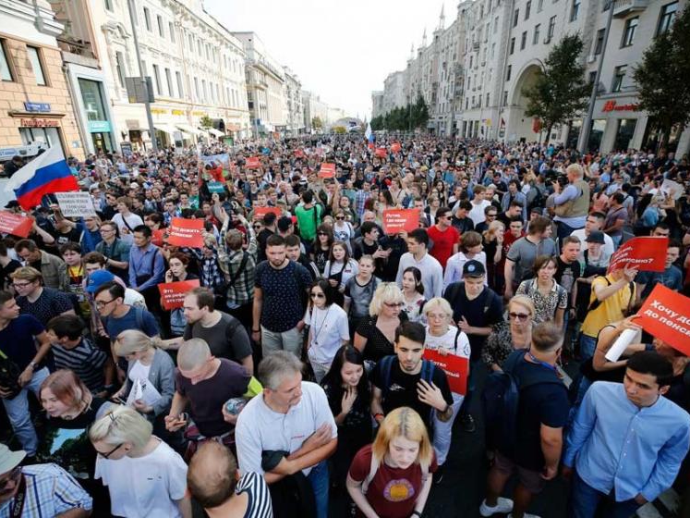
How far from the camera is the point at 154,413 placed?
316 centimetres

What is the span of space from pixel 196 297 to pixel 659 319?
12.7ft

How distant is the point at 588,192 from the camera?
655cm

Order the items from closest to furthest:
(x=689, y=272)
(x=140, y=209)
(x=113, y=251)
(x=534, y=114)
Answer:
(x=689, y=272), (x=113, y=251), (x=140, y=209), (x=534, y=114)

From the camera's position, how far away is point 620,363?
2.80 m

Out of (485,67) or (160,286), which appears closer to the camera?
(160,286)

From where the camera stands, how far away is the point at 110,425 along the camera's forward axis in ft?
6.94

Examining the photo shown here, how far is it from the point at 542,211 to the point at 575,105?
67.2 feet

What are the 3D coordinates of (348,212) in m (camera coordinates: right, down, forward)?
(0.08, -1.00, 7.52)

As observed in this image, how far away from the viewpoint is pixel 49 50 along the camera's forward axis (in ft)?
62.6

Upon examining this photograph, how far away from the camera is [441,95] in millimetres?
73340

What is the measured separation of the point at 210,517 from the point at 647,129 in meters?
29.2

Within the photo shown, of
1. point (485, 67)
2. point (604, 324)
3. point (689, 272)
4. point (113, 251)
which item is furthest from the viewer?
point (485, 67)

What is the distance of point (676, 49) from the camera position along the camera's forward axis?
1555 centimetres

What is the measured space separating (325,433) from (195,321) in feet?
5.65

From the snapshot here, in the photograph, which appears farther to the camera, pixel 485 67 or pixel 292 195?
pixel 485 67

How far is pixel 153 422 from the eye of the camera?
11.8ft

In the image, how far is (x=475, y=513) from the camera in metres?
3.09

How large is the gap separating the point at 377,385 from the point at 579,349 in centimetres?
293

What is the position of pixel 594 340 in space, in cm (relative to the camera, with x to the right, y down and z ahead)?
(283, 93, 392)

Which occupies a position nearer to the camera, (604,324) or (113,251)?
(604,324)

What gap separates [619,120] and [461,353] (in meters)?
29.7

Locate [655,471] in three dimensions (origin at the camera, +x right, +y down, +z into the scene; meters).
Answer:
(2.09, 1.43, 2.32)
